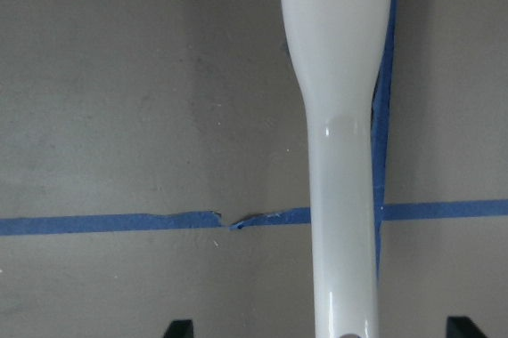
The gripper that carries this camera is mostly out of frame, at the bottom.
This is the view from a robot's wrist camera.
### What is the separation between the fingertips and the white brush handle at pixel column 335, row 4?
11.9 cm

